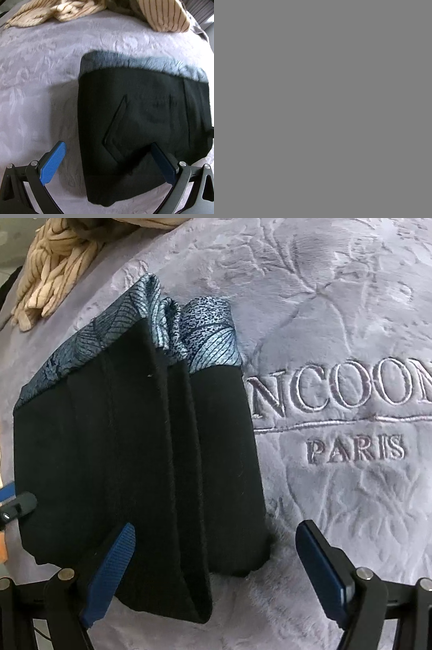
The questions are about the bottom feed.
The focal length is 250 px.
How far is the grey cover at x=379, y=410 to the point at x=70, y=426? They're about 20.0 centimeters apart.
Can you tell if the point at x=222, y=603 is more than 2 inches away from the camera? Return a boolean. True
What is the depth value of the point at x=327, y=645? It's about 8.5 centimeters away.
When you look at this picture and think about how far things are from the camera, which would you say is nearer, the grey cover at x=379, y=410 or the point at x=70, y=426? The grey cover at x=379, y=410 is closer.
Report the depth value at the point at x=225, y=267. About 15.1 centimeters from the camera.
